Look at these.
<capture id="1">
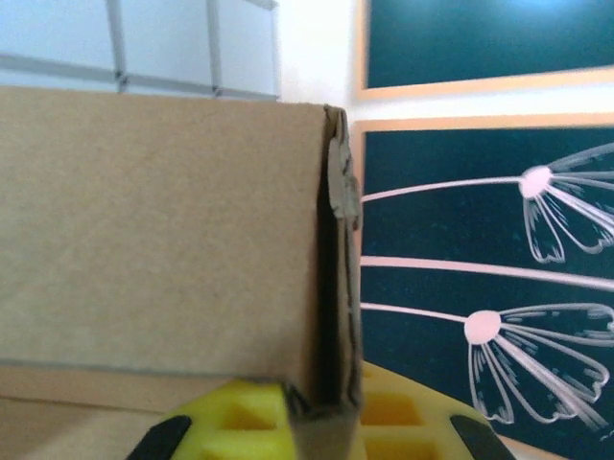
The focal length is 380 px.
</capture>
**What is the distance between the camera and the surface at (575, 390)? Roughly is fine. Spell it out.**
fourteen inches

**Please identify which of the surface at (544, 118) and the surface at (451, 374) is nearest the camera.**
the surface at (544, 118)

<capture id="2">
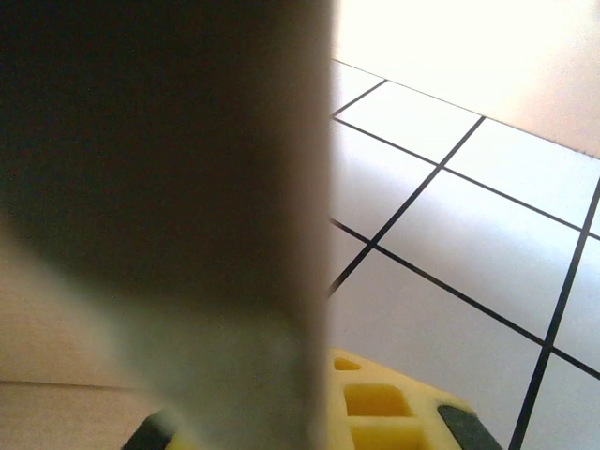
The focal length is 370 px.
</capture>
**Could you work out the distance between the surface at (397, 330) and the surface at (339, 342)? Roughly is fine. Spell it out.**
one inch

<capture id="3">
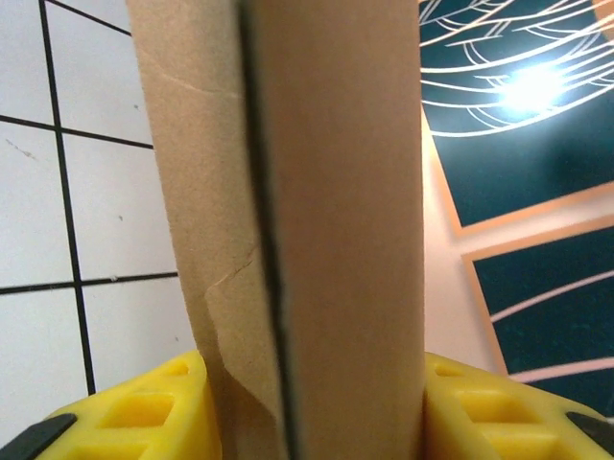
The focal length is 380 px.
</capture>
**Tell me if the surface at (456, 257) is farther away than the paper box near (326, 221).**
yes

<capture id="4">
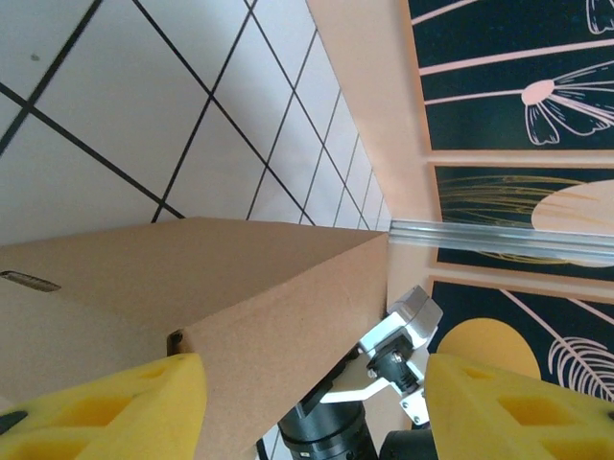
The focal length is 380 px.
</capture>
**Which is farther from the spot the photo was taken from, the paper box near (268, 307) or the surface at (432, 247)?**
the surface at (432, 247)

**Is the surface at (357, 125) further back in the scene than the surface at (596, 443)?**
yes

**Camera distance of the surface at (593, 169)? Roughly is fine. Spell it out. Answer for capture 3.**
sixteen inches

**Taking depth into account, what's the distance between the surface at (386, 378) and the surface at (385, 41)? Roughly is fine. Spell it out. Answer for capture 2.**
fourteen inches

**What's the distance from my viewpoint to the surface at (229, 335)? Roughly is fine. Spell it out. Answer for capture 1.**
three inches

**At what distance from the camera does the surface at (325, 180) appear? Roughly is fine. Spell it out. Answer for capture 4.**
twenty-one inches

